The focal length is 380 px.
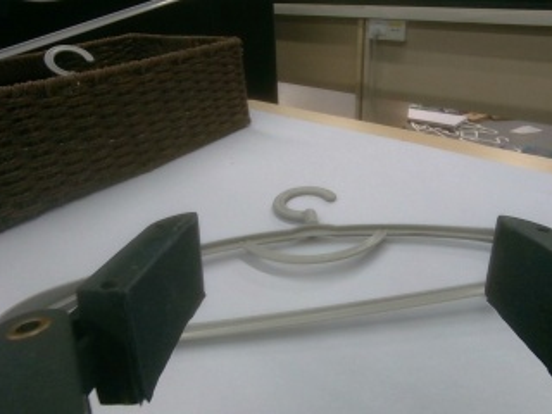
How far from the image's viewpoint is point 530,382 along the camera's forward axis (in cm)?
19.5

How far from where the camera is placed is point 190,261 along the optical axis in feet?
0.303

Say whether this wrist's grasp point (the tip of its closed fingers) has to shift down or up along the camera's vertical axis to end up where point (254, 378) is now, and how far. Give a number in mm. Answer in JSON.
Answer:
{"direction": "down", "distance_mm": 93}

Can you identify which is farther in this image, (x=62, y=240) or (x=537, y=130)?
(x=537, y=130)

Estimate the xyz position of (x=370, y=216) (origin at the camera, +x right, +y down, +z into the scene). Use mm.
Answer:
(89, 9, 347)

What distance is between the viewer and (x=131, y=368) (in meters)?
0.070

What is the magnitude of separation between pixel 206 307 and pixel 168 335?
19.5 centimetres

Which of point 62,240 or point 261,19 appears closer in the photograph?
point 62,240

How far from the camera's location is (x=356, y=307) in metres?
0.252

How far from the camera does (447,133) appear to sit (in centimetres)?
221.3

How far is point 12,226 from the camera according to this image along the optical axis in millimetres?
383

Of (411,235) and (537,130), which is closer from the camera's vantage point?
(411,235)

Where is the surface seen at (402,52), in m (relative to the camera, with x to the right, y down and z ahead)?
(0.560, -0.682, 1.605)

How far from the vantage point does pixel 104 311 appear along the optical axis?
0.067 meters

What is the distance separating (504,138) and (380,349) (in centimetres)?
229.1

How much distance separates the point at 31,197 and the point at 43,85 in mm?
108

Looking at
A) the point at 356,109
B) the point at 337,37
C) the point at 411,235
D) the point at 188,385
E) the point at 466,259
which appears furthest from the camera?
the point at 356,109

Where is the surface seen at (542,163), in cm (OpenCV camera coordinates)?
(34.5, -5.7, 45.4)

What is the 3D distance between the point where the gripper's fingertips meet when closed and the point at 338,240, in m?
0.212

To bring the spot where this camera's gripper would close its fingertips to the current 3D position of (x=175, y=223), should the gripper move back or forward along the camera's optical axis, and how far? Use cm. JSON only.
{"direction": "back", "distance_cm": 1.9}

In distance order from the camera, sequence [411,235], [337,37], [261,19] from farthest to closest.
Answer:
[337,37], [261,19], [411,235]

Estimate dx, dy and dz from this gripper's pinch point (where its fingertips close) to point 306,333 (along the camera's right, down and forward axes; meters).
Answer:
(0.001, 0.076, 0.130)

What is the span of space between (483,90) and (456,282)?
1.528 m

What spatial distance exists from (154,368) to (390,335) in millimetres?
191

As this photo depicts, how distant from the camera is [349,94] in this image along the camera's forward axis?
1.883 metres

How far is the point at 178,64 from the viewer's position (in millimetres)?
464

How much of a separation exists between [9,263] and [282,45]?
6.200 feet
